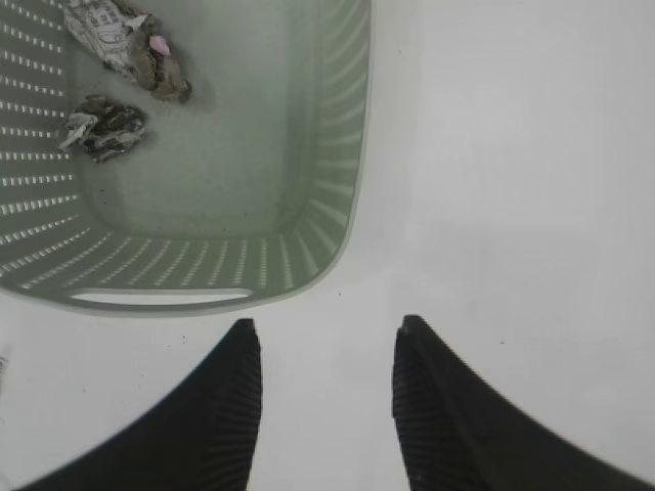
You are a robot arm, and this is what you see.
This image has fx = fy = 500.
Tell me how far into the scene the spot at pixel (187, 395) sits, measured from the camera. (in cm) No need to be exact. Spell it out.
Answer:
eight centimetres
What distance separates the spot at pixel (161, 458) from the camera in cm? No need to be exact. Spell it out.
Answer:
seven centimetres
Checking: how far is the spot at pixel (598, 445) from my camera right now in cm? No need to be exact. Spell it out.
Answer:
thirty-one centimetres
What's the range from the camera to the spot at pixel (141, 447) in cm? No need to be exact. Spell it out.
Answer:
seven centimetres
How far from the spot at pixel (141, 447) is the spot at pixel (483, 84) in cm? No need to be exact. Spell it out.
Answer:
twenty-seven centimetres
